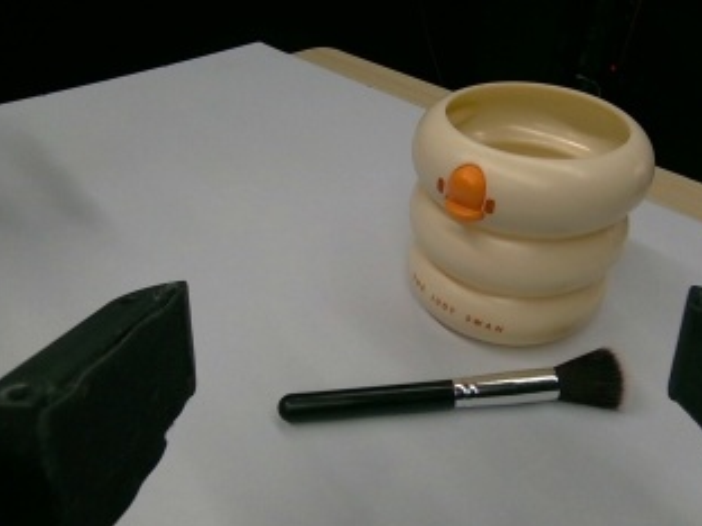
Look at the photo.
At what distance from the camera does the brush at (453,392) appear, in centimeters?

20.6 centimeters.

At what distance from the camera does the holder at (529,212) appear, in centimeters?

18.1 centimeters.

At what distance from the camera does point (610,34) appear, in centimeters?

144.0 centimeters.

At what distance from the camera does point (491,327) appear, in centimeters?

21.8 centimeters.

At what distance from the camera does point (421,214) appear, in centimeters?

22.3 centimeters.

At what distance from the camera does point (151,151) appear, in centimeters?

40.5 centimeters.

